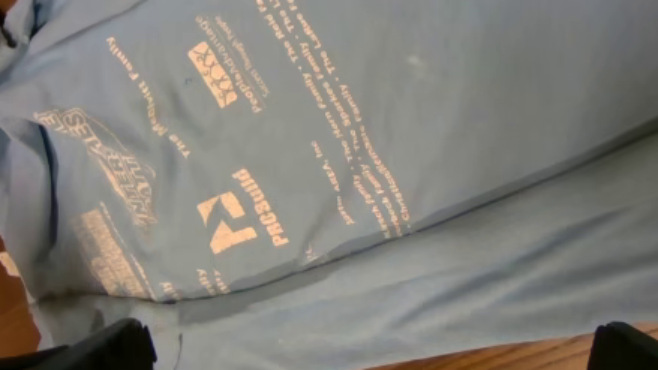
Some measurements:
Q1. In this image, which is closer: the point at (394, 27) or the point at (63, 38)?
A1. The nearer one is the point at (394, 27).

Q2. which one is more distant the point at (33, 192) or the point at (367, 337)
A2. It's the point at (33, 192).

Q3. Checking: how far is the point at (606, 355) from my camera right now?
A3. Estimated at 0.087 meters.

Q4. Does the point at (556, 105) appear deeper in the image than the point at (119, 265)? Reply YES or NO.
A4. NO

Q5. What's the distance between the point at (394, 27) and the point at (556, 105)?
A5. They're about 0.085 meters apart.

